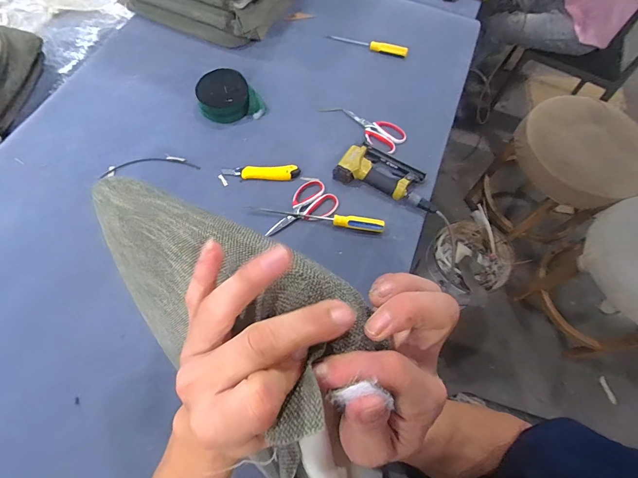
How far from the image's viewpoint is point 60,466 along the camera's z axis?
22.39 inches

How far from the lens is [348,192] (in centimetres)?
83.0

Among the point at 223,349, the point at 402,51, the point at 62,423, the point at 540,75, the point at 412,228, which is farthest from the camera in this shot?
the point at 540,75

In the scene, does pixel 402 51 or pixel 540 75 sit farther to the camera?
pixel 540 75

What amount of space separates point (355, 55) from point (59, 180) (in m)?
0.852

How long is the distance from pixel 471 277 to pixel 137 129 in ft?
3.679

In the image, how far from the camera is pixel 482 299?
1.168m

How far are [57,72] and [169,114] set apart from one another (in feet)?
1.901

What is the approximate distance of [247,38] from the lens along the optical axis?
96.8 centimetres

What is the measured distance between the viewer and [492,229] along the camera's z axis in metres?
1.252

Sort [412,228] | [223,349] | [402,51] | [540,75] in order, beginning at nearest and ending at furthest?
[223,349], [412,228], [402,51], [540,75]

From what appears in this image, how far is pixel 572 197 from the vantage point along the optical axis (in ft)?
3.579

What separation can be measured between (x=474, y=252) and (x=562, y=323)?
0.367 metres

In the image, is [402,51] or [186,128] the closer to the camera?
[186,128]

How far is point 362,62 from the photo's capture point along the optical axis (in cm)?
102.6

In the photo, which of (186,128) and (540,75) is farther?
(540,75)

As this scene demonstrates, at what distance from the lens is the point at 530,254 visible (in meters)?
1.412

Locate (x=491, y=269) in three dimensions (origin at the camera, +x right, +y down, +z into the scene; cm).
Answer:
(62.5, 11.2, 125.2)

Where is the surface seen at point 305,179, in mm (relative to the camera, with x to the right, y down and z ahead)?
(-34, -146, 845)

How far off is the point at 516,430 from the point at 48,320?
767 millimetres

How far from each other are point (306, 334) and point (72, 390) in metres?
0.646

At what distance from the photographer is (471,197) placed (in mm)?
1652

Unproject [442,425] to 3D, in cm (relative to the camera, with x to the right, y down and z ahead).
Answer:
(10.4, 15.7, 29.1)
